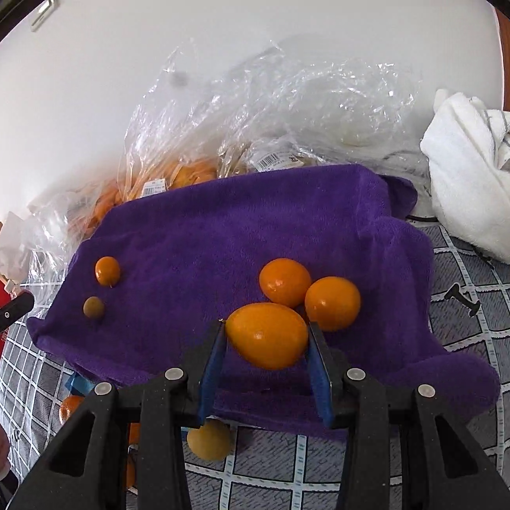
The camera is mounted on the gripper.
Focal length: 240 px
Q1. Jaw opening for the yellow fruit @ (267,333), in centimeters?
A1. around 3.7 centimeters

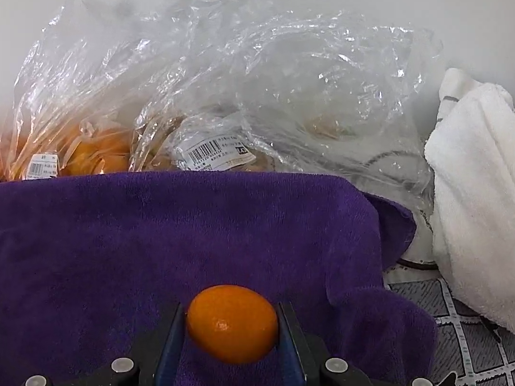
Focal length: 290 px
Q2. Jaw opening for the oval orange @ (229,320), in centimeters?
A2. around 3.4 centimeters

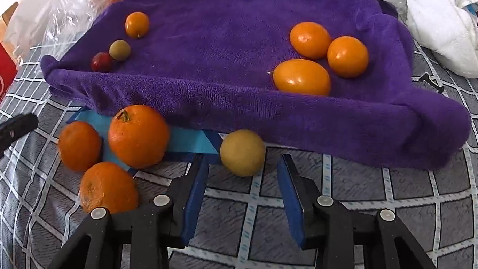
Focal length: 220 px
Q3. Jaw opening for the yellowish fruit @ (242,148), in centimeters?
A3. around 2.5 centimeters

